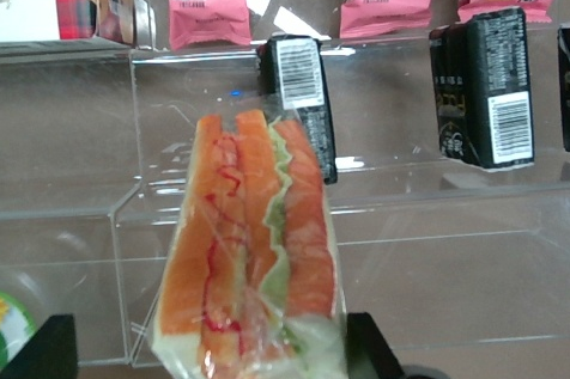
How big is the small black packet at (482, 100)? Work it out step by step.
Real span ~ 7.2 cm
Edge pixels: (476, 16), (487, 168)
Span in the image = sqrt((487 - 476)**2 + (168 - 16)**2) = 152 px
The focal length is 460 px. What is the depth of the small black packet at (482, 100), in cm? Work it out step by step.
Depth = focal length * real span / span in the image = 460 * 7.2 / 152 = 21.8 cm
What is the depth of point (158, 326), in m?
0.118
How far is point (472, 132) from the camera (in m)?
0.224
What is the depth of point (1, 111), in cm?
35.7
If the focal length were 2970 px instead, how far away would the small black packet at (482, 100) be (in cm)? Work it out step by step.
Depth = focal length * real span / span in the image = 2970 * 7.2 / 152 = 140.7 cm
